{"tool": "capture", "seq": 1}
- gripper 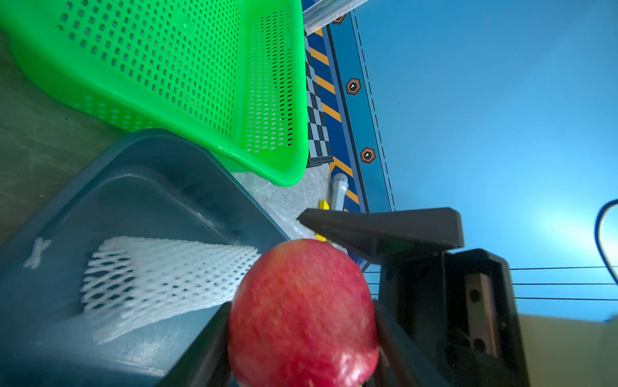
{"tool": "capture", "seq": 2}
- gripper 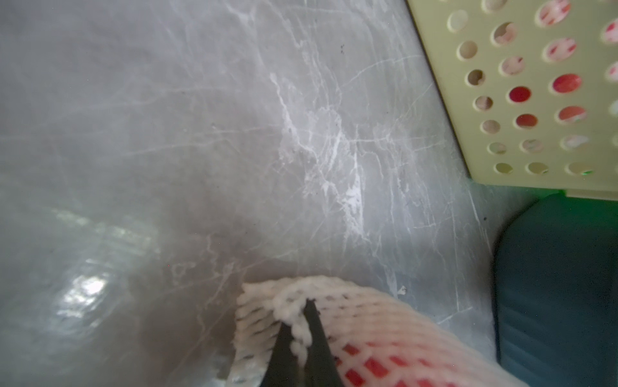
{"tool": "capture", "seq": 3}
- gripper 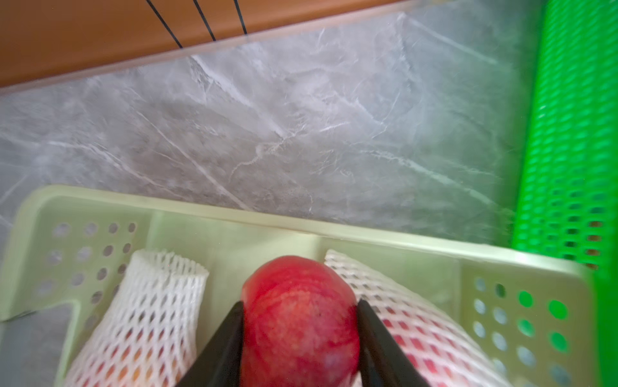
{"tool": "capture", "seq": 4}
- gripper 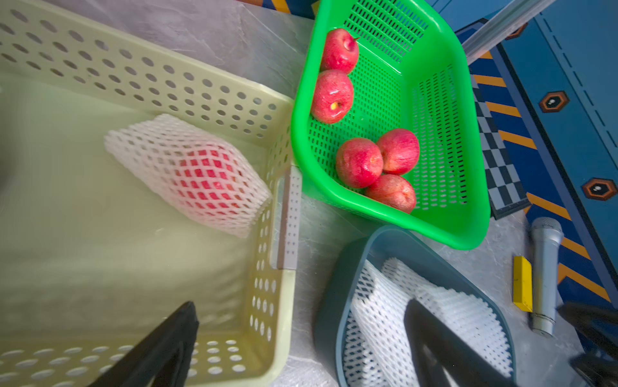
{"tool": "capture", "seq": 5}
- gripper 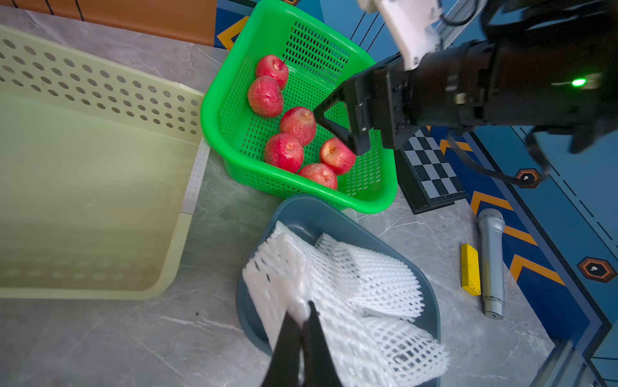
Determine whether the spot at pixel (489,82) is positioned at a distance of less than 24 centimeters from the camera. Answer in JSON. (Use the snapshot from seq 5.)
{"answer": true}
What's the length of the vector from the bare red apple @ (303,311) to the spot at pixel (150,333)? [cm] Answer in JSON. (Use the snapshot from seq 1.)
{"answer_cm": 18.1}
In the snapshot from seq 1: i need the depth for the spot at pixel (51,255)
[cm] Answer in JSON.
{"answer_cm": 14.0}
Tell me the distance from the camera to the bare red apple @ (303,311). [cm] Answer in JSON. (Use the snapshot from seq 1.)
{"answer_cm": 7.5}
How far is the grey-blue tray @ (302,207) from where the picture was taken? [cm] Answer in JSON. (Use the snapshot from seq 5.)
{"answer_cm": 28.1}
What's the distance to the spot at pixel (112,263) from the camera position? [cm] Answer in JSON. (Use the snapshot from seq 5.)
{"answer_cm": 21.7}
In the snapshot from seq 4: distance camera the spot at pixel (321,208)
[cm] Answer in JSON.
{"answer_cm": 28.3}
